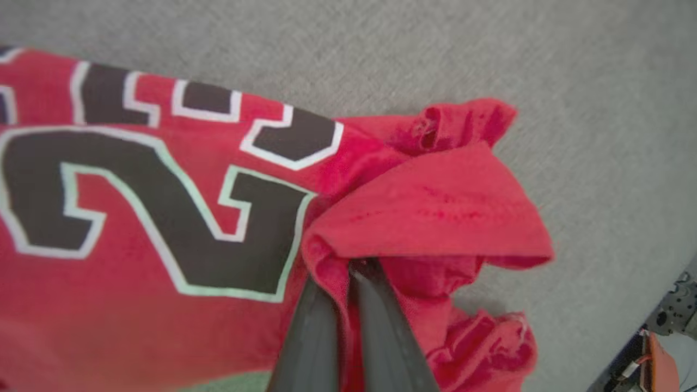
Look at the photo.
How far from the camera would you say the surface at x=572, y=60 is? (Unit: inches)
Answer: 5.0 in.
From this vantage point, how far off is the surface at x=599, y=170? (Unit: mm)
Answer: 132 mm.
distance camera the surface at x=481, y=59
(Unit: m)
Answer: 0.121 m.
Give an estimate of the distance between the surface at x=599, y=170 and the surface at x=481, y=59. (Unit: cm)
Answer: 8.4 cm.
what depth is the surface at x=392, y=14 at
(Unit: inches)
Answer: 4.6 in.
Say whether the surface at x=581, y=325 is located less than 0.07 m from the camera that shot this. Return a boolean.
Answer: False
